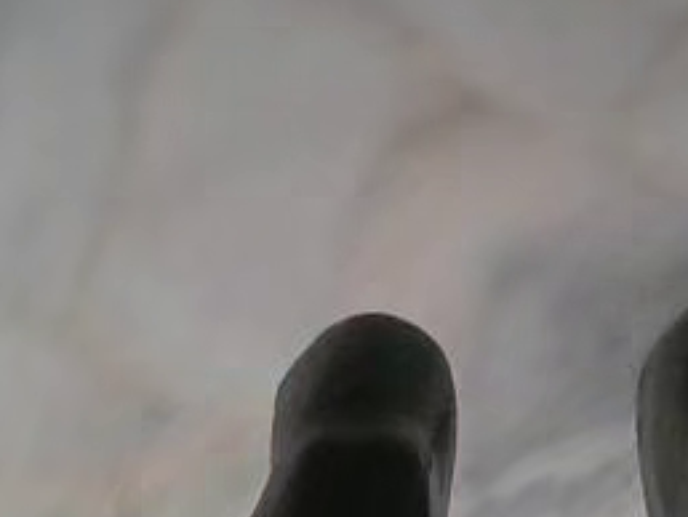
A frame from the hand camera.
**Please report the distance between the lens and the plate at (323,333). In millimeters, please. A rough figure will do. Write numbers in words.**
not in frame

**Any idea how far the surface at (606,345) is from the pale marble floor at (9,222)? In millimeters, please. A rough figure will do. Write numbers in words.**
three hundred fifty-nine millimetres

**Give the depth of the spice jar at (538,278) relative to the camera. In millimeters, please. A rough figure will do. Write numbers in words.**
not found

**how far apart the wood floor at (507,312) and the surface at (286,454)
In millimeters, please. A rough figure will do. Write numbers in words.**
no wood floor in this image

